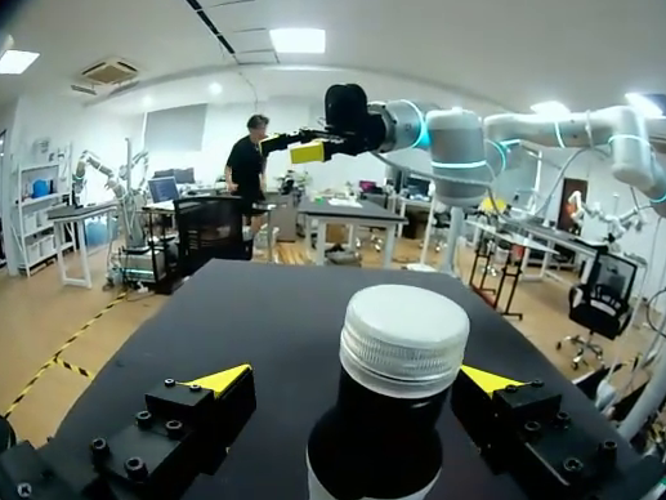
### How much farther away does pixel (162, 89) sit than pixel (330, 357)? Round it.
It's 9 feet deeper.

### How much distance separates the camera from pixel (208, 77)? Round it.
Somewhere near 10 feet.

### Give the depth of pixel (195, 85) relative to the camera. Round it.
That's 10 feet.

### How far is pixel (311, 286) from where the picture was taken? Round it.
It's roughly 2 feet from the lens.

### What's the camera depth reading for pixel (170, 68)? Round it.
8 feet, roughly.

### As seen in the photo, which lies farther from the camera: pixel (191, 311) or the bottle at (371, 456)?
Pixel (191, 311) is farther.

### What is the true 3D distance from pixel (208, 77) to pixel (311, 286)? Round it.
12 feet or so.

